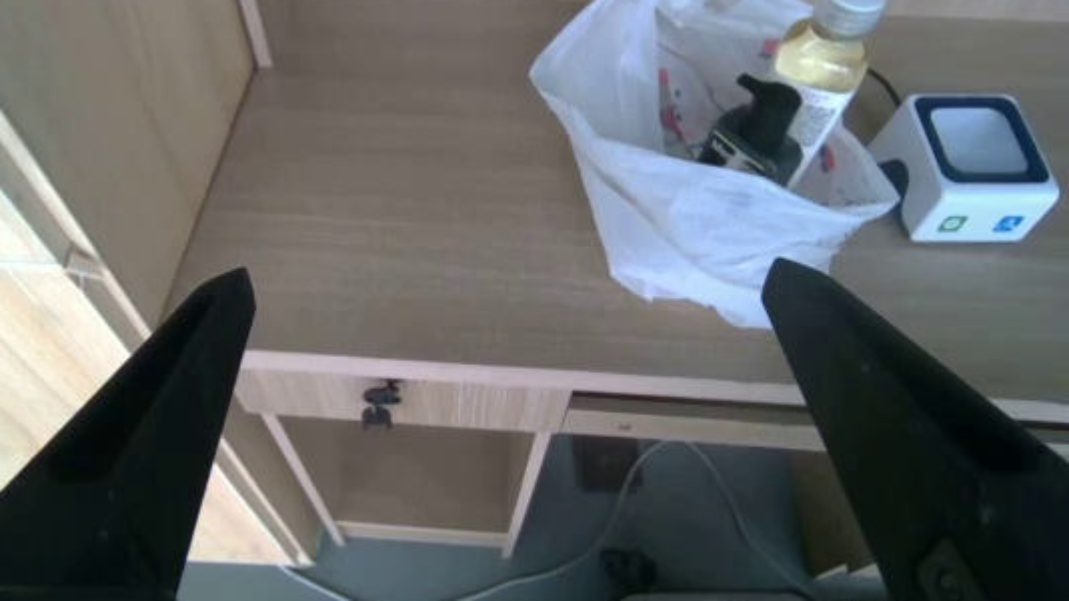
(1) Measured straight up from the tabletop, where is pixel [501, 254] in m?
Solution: 0.000 meters
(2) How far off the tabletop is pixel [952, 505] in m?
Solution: 0.329 meters
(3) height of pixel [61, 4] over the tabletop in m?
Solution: 0.209 meters
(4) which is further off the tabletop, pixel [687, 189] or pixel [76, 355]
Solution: pixel [687, 189]
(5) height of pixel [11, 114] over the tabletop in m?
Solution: 0.198 meters
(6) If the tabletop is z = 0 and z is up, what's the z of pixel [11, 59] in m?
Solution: 0.214 meters
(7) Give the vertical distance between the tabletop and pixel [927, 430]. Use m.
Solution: 0.330 meters
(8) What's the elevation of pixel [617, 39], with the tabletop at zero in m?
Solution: 0.066 meters
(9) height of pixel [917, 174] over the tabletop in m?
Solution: 0.041 meters
